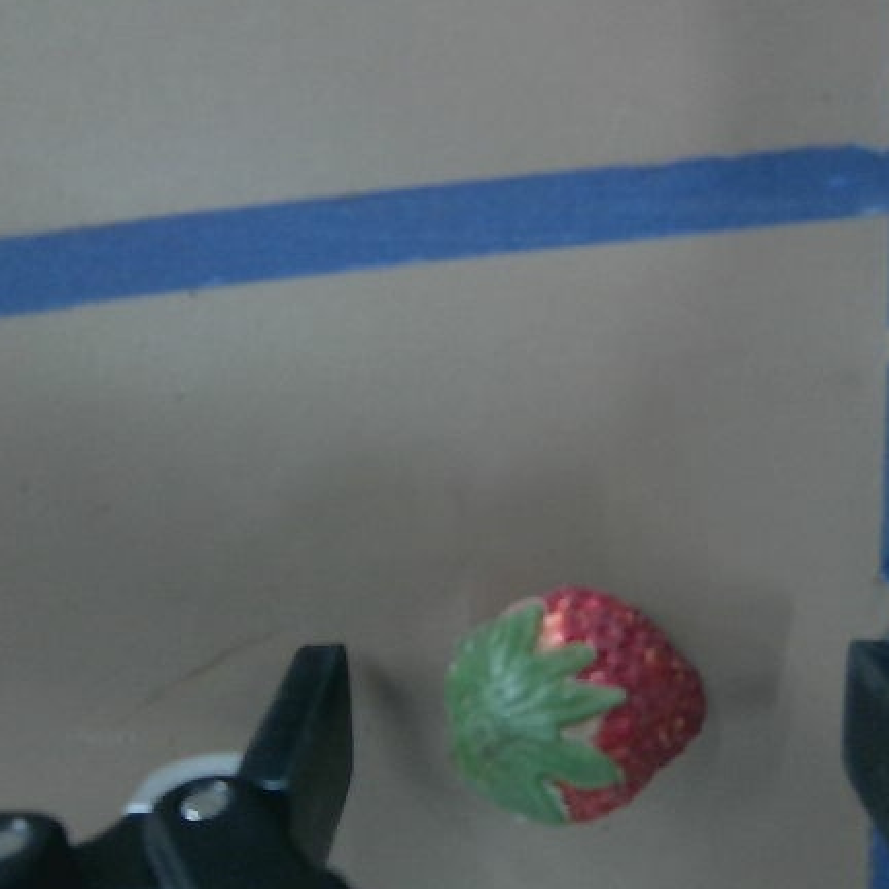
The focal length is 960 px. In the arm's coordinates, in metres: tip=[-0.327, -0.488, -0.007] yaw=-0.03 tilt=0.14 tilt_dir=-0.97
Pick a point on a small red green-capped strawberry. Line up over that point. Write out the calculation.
Small red green-capped strawberry: at (573, 696)
Going straight down, the gripper lands at: (596, 681)
Error right in the image: about -0.006 m
Error up in the image: about 0.011 m
Image right, in the arm's axes = (cos(yaw), sin(yaw)) = (cos(-0.03), sin(-0.03)) = (1.000, -0.030)
Image up, in the arm's axes = (-sin(yaw), cos(yaw)) = (0.030, 1.000)
Move = error right * image right + error up * image up = -0.006 * (1.000, -0.030) + 0.011 * (0.030, 1.000) = (-0.006, 0.011) m
Target = tip + move = (-0.327, -0.488) + (-0.006, 0.011) = (-0.333, -0.477) m
Length of the move = sqrt((-0.006)^2 + 0.011^2) = 0.013 m
Lined up to begin with (within 0.02 m)? 0.013 < 0.02, so yes
